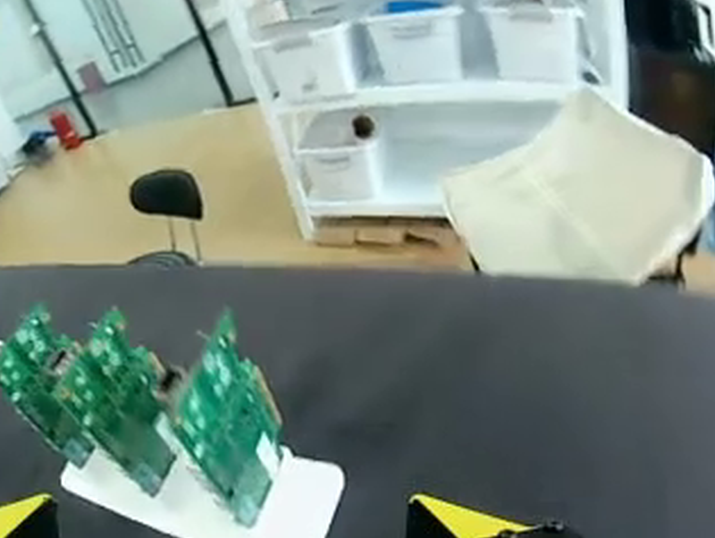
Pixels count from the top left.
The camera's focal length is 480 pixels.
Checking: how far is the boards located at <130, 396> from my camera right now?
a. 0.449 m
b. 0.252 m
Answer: b. 0.252 m
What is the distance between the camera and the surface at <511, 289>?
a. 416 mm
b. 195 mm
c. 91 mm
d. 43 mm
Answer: a. 416 mm
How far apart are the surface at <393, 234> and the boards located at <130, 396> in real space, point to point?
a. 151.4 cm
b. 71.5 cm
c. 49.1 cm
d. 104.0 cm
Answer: a. 151.4 cm
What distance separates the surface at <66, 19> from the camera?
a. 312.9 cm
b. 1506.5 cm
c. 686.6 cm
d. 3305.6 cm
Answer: a. 312.9 cm
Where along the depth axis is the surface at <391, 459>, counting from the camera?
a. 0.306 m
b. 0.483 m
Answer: a. 0.306 m
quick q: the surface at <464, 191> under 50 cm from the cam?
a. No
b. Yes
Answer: a. No
